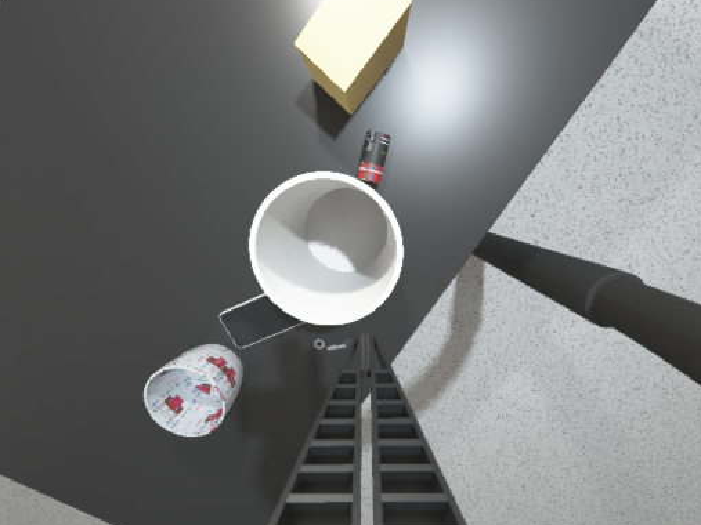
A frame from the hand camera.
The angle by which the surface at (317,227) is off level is 0°.
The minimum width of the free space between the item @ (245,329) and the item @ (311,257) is 4.9 centimeters.
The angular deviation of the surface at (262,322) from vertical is 90°.
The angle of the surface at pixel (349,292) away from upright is 0°.
